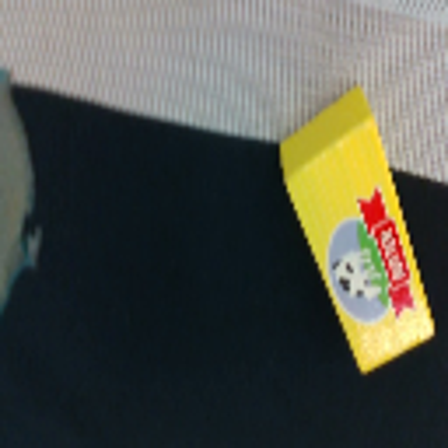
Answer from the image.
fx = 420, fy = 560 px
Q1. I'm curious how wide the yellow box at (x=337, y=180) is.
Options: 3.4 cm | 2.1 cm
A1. 3.4 cm

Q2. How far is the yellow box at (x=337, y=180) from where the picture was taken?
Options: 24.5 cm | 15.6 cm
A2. 15.6 cm

